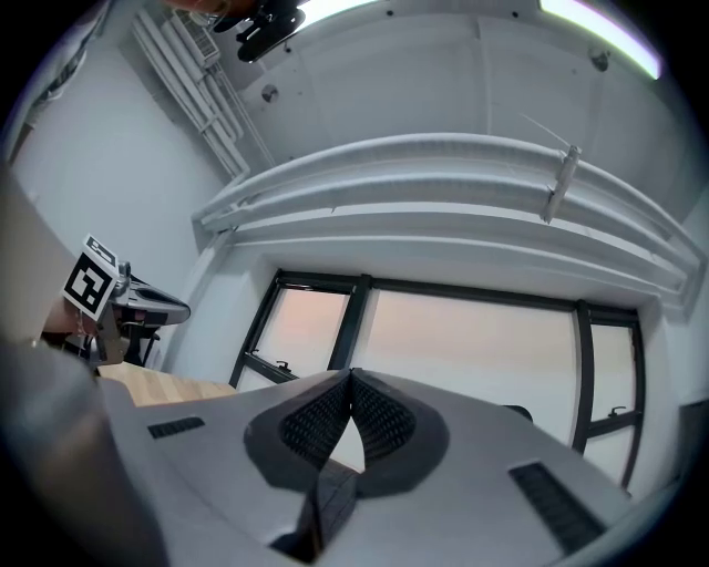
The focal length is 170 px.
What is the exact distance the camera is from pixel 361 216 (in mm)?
1011

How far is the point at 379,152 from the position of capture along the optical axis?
61.6cm

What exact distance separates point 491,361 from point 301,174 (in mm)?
1506

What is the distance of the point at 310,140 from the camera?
153.7 cm

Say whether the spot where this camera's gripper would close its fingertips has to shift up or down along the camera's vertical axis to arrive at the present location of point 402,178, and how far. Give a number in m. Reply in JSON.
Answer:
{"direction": "up", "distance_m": 0.578}

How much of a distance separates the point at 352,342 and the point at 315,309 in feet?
1.450

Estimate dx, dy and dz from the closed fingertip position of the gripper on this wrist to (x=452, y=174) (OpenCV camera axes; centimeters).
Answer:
(46.7, -57.6, 51.9)

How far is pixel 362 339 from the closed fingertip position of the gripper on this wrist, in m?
1.026

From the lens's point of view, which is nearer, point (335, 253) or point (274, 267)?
point (335, 253)

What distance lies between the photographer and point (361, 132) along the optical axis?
1367 millimetres

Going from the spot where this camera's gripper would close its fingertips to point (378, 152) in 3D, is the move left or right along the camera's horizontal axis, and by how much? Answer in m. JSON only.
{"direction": "right", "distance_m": 0.117}

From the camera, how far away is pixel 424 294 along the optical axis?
42.79 inches

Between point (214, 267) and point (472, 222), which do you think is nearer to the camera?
point (472, 222)

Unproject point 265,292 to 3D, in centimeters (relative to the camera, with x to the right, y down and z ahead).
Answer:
(-82.3, 5.5, 146.6)

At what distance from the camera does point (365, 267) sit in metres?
1.145

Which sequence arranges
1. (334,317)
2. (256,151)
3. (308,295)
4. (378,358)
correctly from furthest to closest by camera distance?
(256,151) > (308,295) > (334,317) > (378,358)

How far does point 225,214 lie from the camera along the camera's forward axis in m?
1.322

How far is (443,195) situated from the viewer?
0.697 m

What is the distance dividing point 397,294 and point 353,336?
421 millimetres

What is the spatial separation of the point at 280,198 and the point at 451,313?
54.42 inches

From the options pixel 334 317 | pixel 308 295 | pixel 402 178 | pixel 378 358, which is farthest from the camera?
pixel 308 295

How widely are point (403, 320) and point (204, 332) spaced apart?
166.0 cm

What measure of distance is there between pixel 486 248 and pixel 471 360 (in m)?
0.639

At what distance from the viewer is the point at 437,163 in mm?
1140

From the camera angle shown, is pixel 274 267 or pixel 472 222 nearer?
pixel 472 222

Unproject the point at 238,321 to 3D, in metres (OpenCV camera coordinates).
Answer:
(-0.956, 0.290, 1.230)

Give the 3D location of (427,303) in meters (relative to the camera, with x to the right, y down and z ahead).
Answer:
(0.489, 0.113, 1.057)
